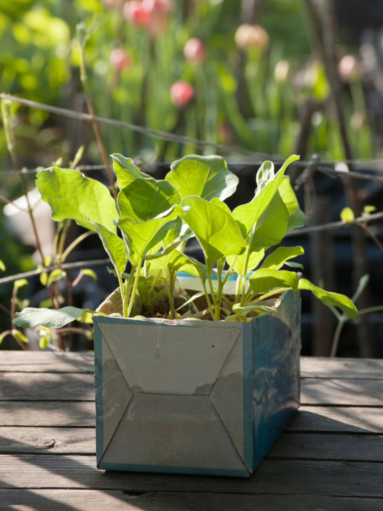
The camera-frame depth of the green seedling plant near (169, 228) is forty-eight centimetres.
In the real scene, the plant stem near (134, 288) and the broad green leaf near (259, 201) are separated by ten centimetres, point to point.
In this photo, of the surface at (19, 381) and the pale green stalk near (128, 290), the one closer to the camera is the pale green stalk near (128, 290).
